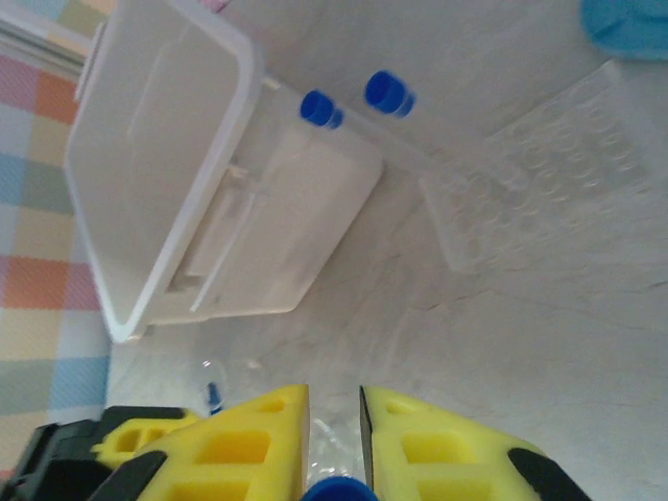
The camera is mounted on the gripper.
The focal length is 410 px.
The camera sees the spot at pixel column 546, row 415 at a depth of 10.1 in.
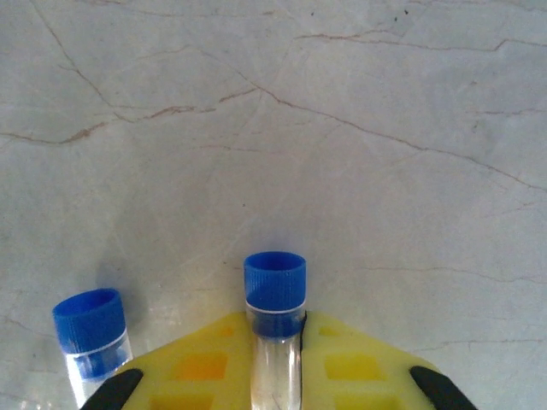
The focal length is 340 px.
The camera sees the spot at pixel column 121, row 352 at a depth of 3.5 in.
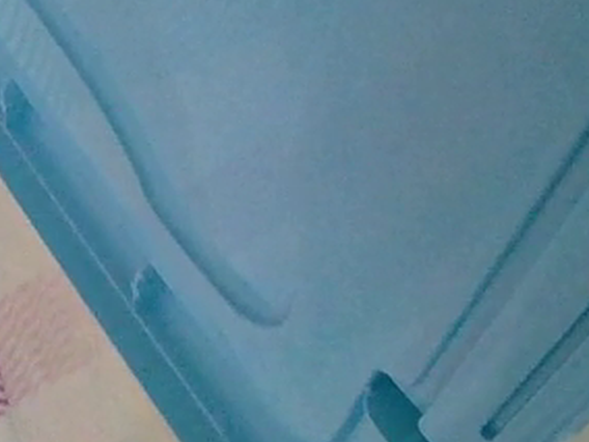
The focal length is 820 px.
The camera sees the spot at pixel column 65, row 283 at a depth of 11.8 in.
